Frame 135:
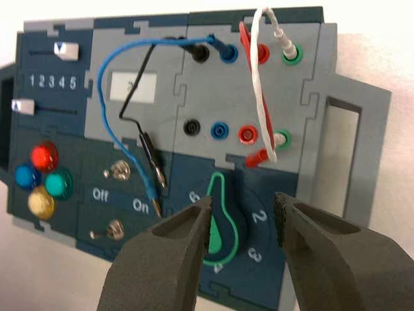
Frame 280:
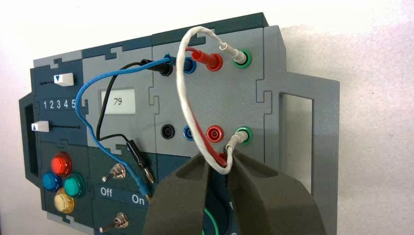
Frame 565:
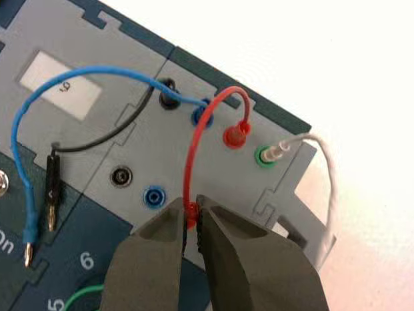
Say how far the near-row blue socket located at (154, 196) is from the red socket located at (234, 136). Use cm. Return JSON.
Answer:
{"estimate_cm": 6}
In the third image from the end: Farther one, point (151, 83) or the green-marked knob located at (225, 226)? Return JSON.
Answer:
{"estimate": "point (151, 83)"}
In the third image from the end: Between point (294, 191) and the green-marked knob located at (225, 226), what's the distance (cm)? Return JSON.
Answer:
{"estimate_cm": 5}
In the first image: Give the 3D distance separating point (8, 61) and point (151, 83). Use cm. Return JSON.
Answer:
{"estimate_cm": 36}
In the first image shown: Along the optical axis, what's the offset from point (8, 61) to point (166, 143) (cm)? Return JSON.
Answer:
{"estimate_cm": -23}
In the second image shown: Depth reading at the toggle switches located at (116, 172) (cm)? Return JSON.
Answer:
{"estimate_cm": 21}
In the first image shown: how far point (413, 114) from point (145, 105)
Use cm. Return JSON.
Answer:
{"estimate_cm": 23}
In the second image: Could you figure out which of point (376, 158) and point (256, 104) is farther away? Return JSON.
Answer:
{"estimate": "point (376, 158)"}
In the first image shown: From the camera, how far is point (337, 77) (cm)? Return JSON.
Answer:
{"estimate_cm": 17}
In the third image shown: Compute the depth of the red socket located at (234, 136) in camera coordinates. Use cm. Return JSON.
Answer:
{"estimate_cm": 17}
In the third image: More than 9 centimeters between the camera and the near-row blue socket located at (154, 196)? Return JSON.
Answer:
{"estimate": true}
